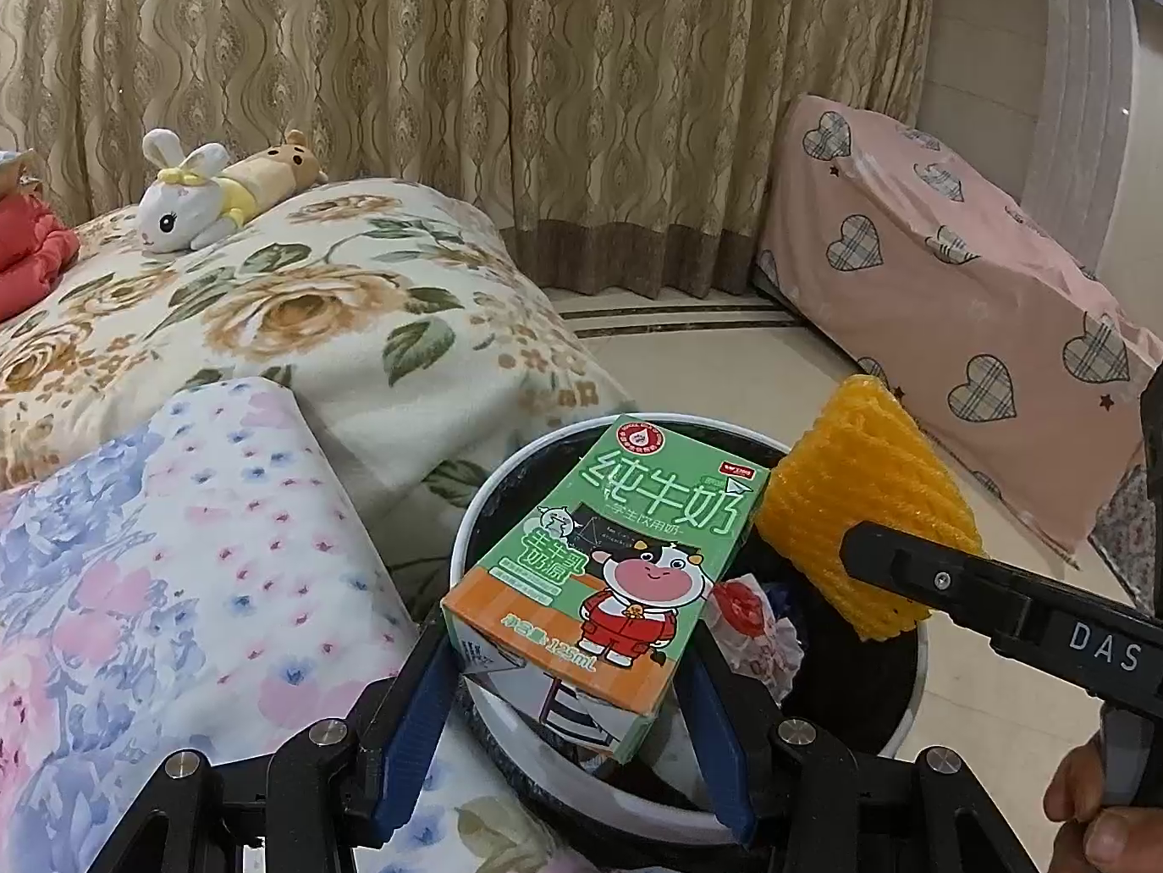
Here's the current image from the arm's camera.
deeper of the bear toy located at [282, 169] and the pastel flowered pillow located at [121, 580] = the bear toy
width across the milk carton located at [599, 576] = 4.5 cm
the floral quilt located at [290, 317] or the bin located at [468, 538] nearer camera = the bin
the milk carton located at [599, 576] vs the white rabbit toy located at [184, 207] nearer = the milk carton
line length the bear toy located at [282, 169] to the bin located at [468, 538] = 81.4 cm
